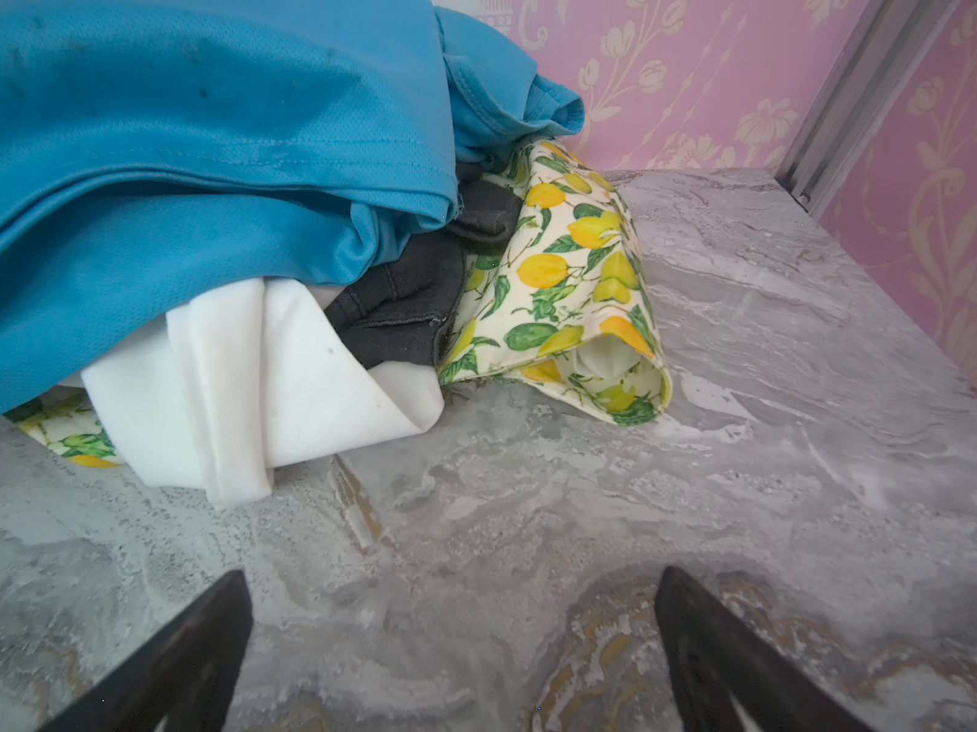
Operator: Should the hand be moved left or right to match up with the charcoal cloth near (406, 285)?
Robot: Pretty sure it's left.
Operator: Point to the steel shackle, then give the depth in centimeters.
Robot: I can't tell, because I don't see any steel shackle.
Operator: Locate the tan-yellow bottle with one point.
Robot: This photo doesn't show any tan-yellow bottle.
